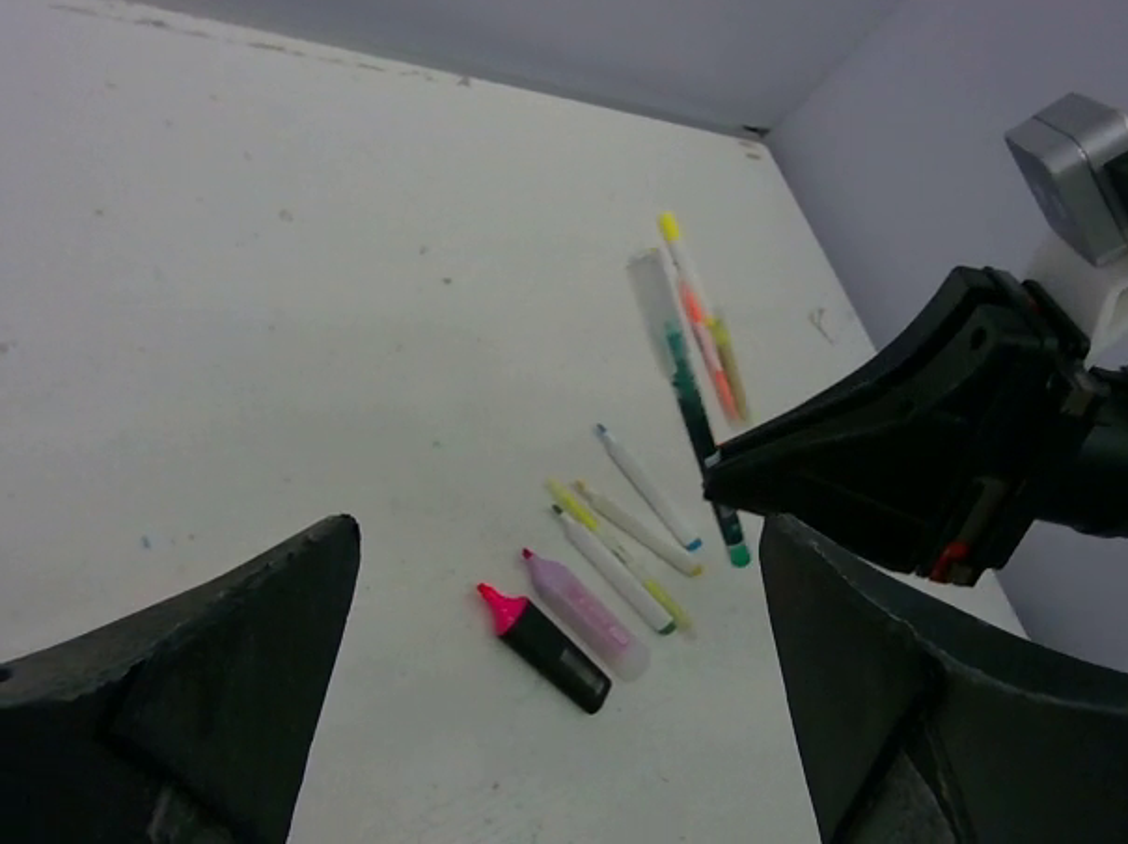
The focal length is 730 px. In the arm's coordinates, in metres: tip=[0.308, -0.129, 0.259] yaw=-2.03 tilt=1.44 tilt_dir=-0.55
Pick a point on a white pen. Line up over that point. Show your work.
White pen: at (623, 461)
Where the gripper would land: (274, 710)
Error right in the image ~ 0.196 m
Error up in the image ~ 0.186 m
Image right, in the arm's axes = (cos(yaw), sin(yaw)) = (cos(-2.03), sin(-2.03)) = (-0.443, -0.896)
Image up, in the arm's axes = (-sin(yaw), cos(yaw)) = (0.896, -0.443)
Move = error right * image right + error up * image up = 0.196 * (-0.443, -0.896) + 0.186 * (0.896, -0.443) = (0.080, -0.258) m
Target = tip + move = (0.308, -0.129) + (0.080, -0.258) = (0.388, -0.387) m
Length of the move = sqrt(0.080**2 + (-0.258)**2) = 0.270 m
Lined up before the move (within 0.02 m)? 0.270 >= 0.02, so no
